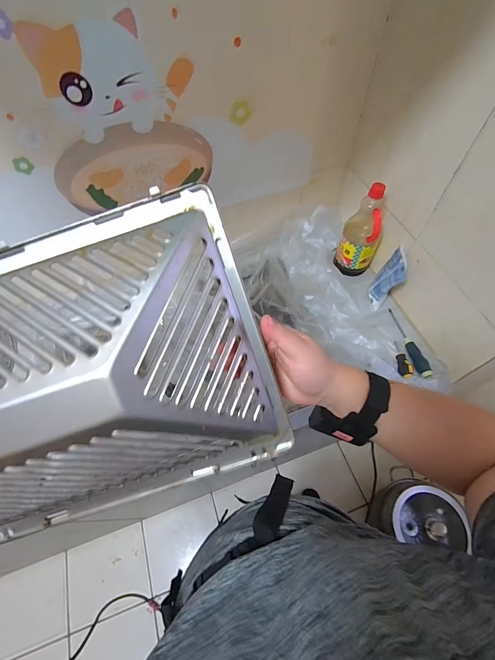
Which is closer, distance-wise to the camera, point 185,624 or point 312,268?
point 185,624

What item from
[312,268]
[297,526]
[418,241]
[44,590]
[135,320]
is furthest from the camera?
[44,590]

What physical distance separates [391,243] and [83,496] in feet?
2.755

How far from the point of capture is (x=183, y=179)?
745 mm

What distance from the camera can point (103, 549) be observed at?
1200mm

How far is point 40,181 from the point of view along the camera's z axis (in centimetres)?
64.1

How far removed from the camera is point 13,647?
3.292 ft

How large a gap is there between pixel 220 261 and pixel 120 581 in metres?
1.412

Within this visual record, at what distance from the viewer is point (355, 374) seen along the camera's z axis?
0.332m

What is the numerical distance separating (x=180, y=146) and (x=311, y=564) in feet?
2.558

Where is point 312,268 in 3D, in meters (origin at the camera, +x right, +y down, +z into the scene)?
(0.190, -0.179, 0.889)

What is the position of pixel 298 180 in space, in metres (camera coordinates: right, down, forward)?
(0.149, -0.436, 0.884)

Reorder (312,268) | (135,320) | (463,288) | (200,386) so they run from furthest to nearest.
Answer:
(312,268), (463,288), (200,386), (135,320)

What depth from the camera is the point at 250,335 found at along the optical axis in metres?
0.314

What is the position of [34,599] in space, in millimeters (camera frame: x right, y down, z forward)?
(-754, 956, 1074)

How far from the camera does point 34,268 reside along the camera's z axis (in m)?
0.287

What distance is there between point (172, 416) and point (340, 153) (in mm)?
886

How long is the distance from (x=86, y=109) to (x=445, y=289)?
0.829 meters

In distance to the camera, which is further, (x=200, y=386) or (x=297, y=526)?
(x=297, y=526)

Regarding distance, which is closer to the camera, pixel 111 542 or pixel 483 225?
pixel 483 225

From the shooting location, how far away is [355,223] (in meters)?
0.838

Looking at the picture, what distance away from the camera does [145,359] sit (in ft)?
0.847

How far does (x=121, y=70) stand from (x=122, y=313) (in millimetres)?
546
